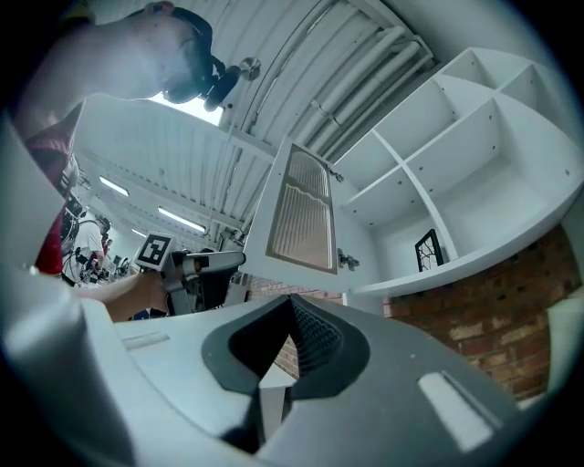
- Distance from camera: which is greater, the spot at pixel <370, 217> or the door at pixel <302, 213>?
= spot at pixel <370, 217>
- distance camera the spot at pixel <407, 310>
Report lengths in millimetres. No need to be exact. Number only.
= 386
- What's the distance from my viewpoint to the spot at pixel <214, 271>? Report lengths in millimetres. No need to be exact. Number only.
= 211
